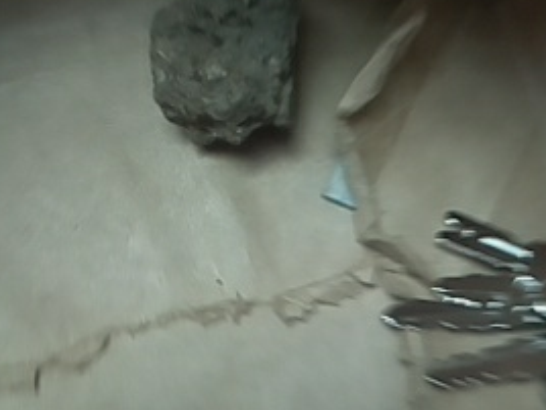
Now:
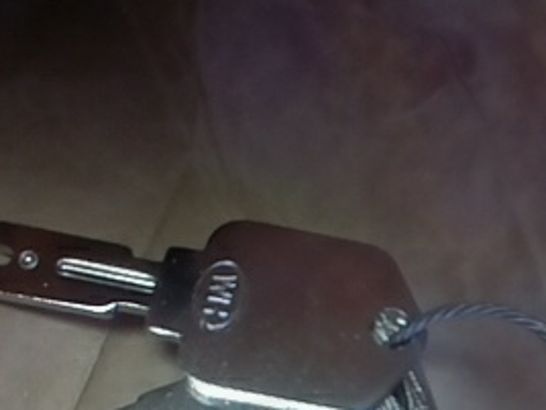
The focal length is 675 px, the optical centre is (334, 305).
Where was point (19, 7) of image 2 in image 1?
[457, 29]
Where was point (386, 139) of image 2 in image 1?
out of view
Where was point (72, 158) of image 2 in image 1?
[480, 115]
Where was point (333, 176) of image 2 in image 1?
out of view
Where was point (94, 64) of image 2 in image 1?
[493, 61]
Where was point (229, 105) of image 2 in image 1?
out of view
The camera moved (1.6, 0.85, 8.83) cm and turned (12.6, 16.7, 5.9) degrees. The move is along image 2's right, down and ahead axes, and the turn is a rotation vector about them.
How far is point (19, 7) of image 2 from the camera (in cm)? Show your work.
Match in image 1: (457, 29)
Lens distortion: too large to triangulate
Depth by eye ~ 8.4 cm
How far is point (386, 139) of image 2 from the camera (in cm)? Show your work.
Match in image 1: out of view, so can't triangulate
Depth by eye ~ 8.6 cm
